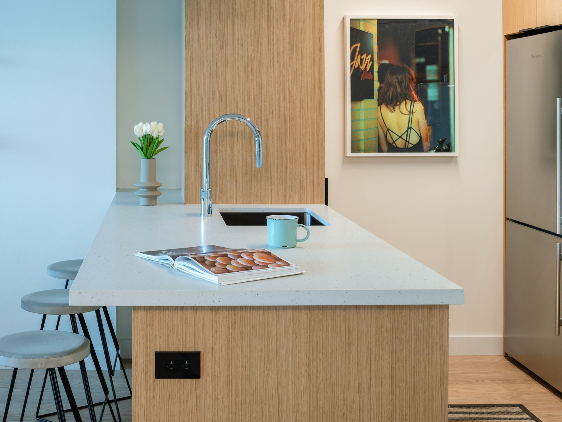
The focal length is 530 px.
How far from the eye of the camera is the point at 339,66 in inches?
120

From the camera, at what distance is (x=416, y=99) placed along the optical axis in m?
3.02

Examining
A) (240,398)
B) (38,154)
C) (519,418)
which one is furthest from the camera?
(38,154)

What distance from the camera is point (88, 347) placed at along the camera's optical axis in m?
1.60

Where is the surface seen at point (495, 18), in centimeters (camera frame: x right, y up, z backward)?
(123, 111, -303)

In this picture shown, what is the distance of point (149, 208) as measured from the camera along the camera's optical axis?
2367 millimetres

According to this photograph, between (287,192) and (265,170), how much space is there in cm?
15

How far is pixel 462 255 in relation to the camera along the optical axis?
10.4 feet

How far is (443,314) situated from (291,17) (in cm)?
177

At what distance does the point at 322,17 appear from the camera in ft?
8.02

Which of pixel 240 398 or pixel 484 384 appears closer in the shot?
pixel 240 398

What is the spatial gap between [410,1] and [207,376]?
2.64m

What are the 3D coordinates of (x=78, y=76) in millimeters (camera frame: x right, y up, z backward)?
(-1084, 720, -2871)

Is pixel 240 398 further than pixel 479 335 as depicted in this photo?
No

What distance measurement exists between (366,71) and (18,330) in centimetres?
241

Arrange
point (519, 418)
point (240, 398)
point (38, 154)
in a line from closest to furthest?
point (240, 398) < point (519, 418) < point (38, 154)

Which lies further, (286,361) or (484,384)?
(484,384)

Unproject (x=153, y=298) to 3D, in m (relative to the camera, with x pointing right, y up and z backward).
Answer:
(-0.24, -0.17, -1.03)

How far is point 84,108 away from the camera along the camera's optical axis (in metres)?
2.90

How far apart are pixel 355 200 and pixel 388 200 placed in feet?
0.65

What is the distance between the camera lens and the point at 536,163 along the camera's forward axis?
8.99 ft

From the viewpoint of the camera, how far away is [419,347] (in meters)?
1.08

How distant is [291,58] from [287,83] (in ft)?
0.38
